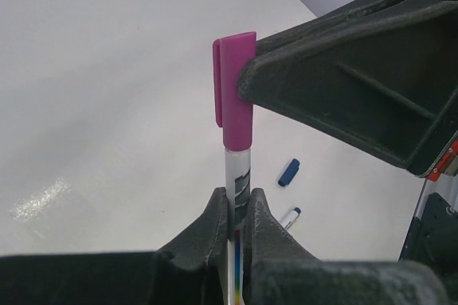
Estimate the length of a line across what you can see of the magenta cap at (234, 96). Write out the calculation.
Actual size ≈ 4.1 cm
Endpoints: (234, 35), (234, 150)
Size in pixels = 150 − 35 = 115 px
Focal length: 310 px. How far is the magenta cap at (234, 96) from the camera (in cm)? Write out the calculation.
Depth = focal length × actual size / size in pixels = 310 × 4.1 / 115 = 11.1 cm
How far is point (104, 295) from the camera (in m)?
0.031
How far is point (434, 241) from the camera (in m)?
0.427
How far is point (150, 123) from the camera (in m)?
0.339
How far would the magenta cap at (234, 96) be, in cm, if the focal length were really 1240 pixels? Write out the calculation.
Depth = focal length × actual size / size in pixels = 1240 × 4.1 / 115 = 44.2 cm
